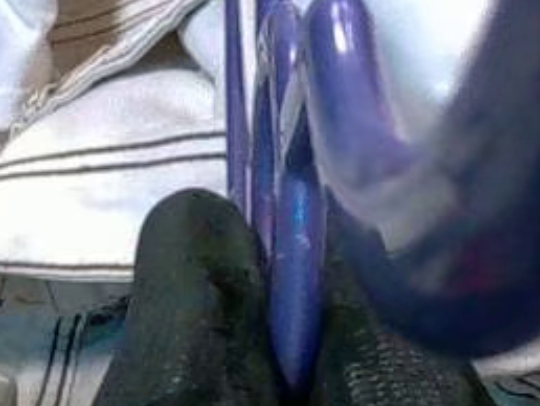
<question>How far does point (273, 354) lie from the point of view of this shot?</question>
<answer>roughly 7.2 centimeters</answer>
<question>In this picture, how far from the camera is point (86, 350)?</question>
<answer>roughly 26.6 centimeters</answer>
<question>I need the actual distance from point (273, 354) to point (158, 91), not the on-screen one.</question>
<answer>roughly 16.6 centimeters</answer>
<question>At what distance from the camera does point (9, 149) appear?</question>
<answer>roughly 24.4 centimeters</answer>
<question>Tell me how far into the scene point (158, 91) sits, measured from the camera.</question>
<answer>roughly 22.9 centimeters</answer>
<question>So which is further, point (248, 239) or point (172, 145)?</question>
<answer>point (172, 145)</answer>
